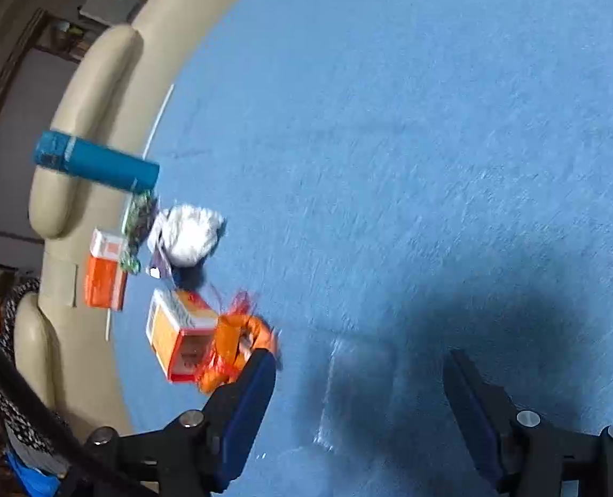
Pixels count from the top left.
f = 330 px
The estimated depth of pixel (557, 241) from the camera is 11.0 cm.
Out of pixel (454, 109) and pixel (107, 434), closest to the camera is pixel (107, 434).
In camera coordinates, pixel (282, 17) has a depth of 34.8 cm.
The distance from the camera to pixel (370, 98) is 20.5 cm.
Between pixel (282, 17) and pixel (107, 434), the distance is 44.6 cm.
The distance from the camera to pixel (377, 338) is 16.3 cm.
Relative to the camera, pixel (375, 282) sits at a depth of 17.2 cm.
